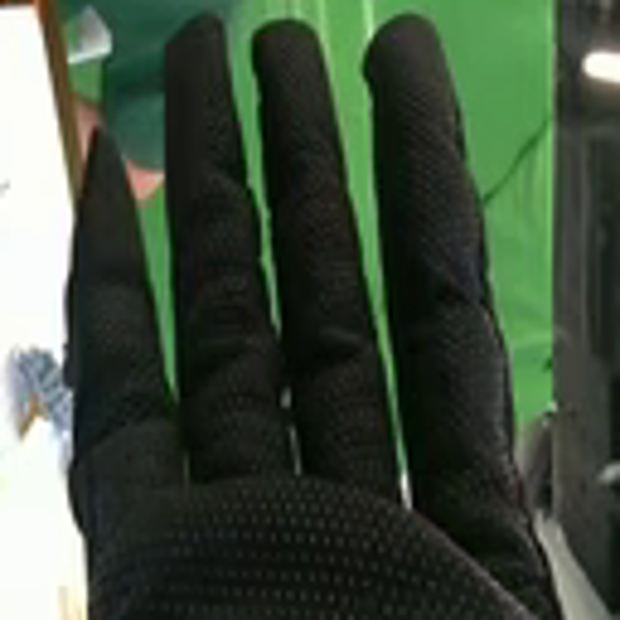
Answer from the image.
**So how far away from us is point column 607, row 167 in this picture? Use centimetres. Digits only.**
229.2

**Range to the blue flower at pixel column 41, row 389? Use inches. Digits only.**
11.4

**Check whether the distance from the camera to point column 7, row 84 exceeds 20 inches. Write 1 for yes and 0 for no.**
0

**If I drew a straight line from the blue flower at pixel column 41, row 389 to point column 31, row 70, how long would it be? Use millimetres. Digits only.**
155

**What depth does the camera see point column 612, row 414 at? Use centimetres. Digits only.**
262.4

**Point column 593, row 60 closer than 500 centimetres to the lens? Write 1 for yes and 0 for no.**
1

